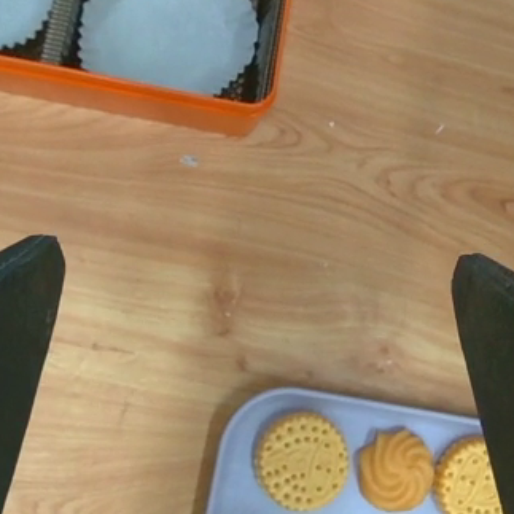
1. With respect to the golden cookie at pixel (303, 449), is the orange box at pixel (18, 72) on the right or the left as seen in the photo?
left
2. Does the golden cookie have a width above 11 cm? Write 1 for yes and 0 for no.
0
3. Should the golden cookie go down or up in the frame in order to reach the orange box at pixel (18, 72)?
up
